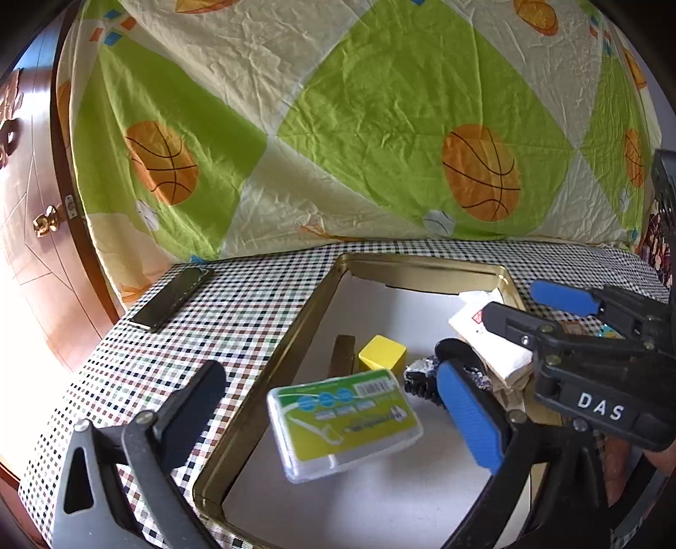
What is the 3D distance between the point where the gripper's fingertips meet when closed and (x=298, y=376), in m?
0.09

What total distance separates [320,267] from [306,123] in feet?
0.70

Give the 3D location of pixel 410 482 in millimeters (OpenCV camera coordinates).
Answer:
(50, 121, 122)

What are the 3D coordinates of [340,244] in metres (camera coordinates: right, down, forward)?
(0.017, -0.075, 0.436)

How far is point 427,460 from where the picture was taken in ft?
0.44

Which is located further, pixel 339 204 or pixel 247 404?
pixel 339 204

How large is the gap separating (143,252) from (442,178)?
1.876 ft

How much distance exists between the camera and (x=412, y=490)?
117mm

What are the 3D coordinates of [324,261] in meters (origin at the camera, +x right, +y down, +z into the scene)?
(-0.010, -0.043, 0.400)

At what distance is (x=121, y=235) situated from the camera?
15.48 inches

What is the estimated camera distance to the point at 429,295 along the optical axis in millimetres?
288

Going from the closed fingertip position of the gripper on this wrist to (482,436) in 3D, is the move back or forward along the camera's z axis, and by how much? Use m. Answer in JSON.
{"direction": "back", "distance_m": 0.069}

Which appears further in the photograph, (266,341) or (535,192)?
(535,192)

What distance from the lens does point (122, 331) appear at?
11.35 inches

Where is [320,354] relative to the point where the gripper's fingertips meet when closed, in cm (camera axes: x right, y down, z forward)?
(-0.9, 2.4, 9.4)

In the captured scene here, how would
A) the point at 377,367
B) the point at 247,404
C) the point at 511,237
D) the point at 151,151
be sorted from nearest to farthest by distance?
1. the point at 247,404
2. the point at 377,367
3. the point at 151,151
4. the point at 511,237

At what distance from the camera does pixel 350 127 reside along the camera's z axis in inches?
11.94

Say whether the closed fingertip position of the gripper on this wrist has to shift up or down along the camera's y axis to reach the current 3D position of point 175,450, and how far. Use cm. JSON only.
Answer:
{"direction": "down", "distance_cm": 1.7}

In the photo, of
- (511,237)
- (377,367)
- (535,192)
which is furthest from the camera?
(511,237)

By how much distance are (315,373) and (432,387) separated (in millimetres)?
95

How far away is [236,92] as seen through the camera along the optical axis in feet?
0.90

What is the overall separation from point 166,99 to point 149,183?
0.482ft

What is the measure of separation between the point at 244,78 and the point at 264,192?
185mm

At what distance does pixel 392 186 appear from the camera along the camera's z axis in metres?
0.35

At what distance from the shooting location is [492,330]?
0.418ft

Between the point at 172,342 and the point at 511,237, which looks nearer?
the point at 172,342

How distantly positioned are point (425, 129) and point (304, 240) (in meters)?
0.26
